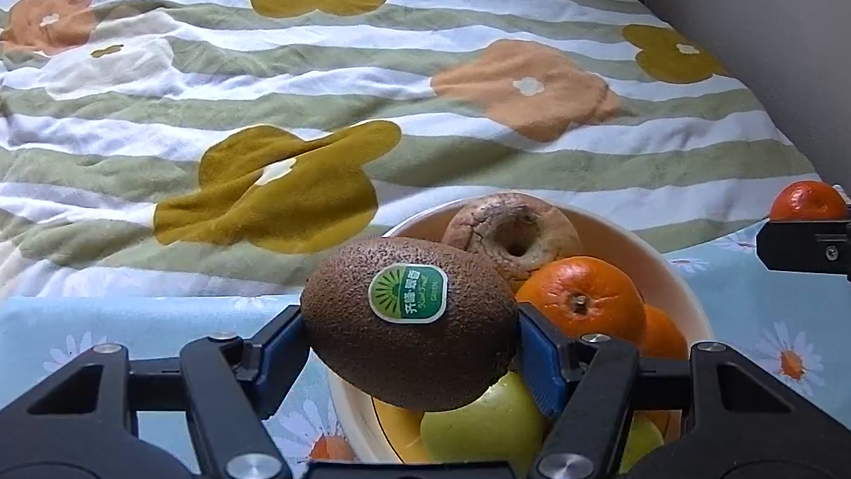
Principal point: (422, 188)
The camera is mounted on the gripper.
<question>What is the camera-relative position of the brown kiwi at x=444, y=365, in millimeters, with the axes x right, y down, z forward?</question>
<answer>(8, 41, 123)</answer>
